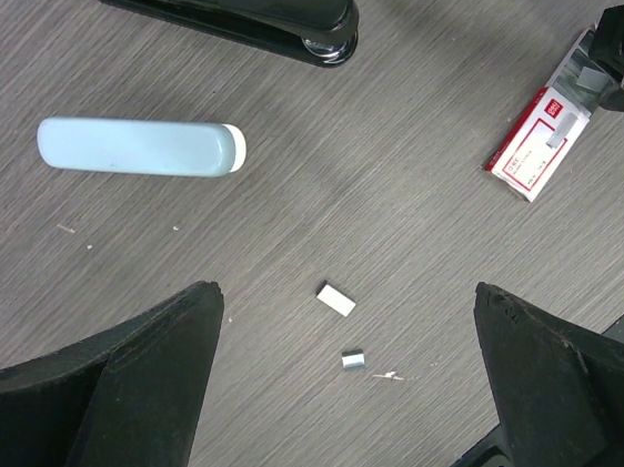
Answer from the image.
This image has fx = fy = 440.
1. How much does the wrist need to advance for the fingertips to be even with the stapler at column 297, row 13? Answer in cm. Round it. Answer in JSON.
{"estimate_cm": 13}
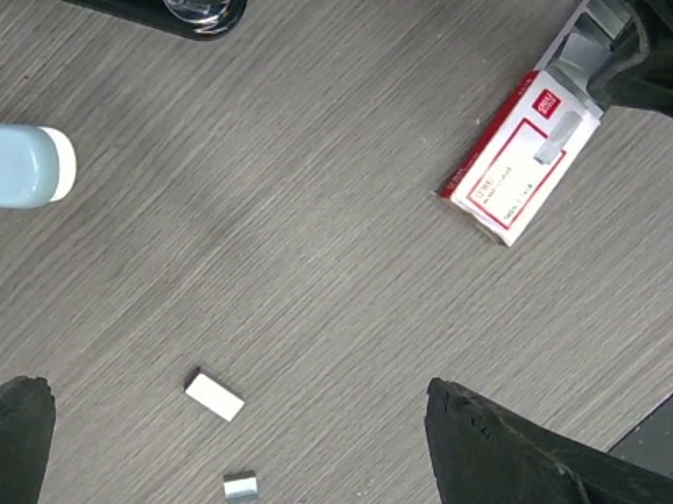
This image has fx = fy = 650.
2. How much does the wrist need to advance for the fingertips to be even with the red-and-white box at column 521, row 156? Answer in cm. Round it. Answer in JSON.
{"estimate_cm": 15}
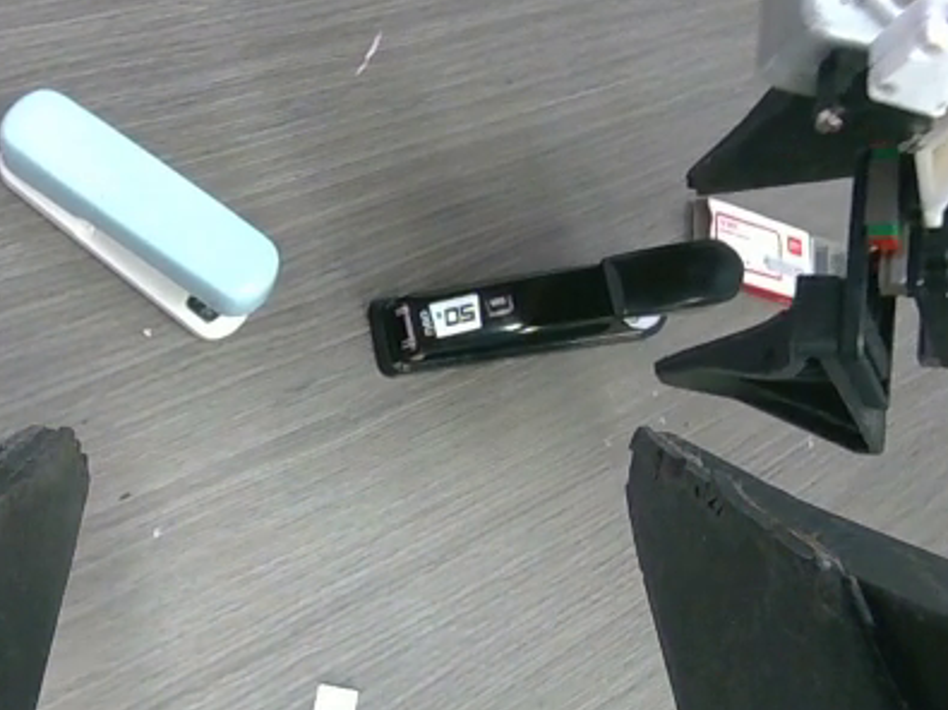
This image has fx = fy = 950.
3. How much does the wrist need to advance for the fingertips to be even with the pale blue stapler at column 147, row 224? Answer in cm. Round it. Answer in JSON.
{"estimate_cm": 14}
